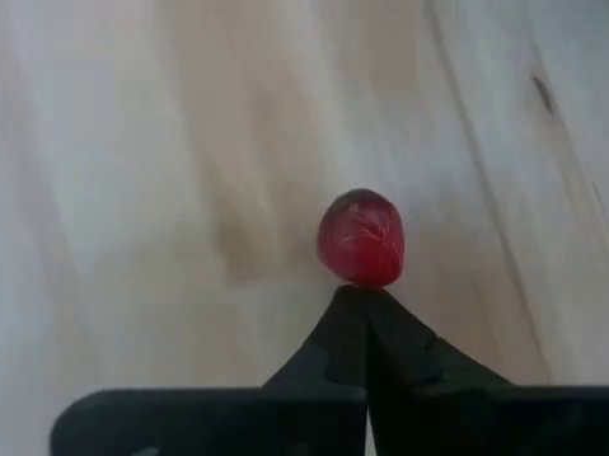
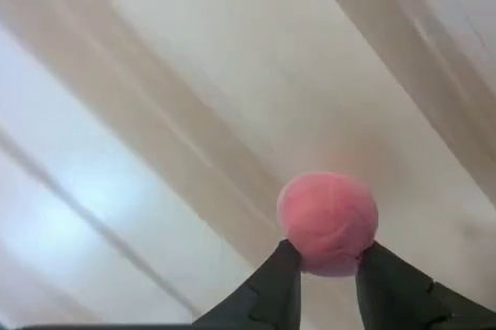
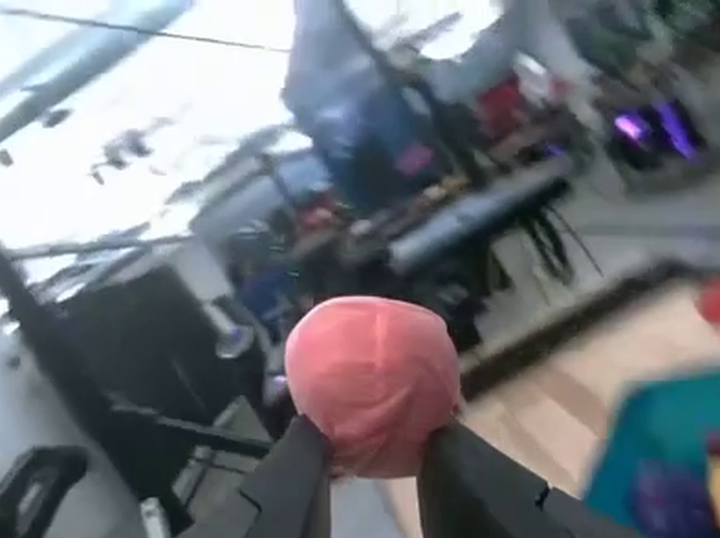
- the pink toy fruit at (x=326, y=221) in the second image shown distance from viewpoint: 95 millimetres
